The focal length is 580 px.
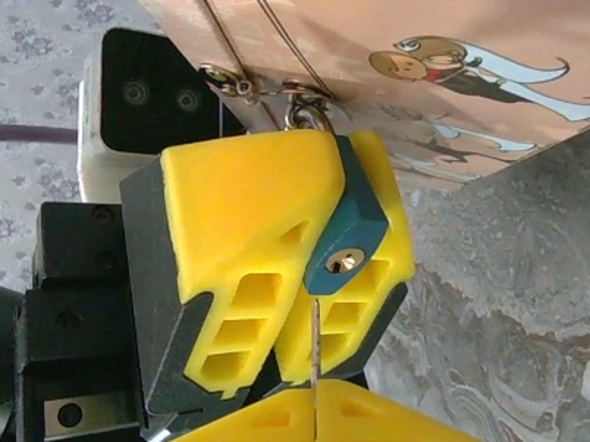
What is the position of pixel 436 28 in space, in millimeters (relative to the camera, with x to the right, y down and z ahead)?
(20, -27, 80)

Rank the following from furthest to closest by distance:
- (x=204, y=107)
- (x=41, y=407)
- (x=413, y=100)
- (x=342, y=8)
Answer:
(x=204, y=107)
(x=41, y=407)
(x=413, y=100)
(x=342, y=8)

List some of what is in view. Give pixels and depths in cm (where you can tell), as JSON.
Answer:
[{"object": "thin key", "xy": [316, 337]}, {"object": "small blue-grey padlock", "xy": [352, 229], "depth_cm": 10.6}]

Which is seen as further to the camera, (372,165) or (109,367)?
(109,367)

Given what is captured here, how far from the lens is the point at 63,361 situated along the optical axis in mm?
144

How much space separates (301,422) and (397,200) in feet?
0.176

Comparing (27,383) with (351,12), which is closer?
(351,12)

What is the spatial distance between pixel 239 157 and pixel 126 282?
0.066m

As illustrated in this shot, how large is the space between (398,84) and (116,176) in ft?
0.349

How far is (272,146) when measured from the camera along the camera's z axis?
0.356 feet

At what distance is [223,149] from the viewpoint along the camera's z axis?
0.111 metres

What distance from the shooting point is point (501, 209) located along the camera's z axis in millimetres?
244

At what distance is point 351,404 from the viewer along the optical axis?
0.084 metres

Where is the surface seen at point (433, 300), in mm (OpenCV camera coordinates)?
(72, 41, 296)

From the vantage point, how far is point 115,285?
15.7cm

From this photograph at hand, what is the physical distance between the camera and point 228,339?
0.397 feet

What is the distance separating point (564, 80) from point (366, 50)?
0.031m

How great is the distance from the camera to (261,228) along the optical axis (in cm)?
10.4
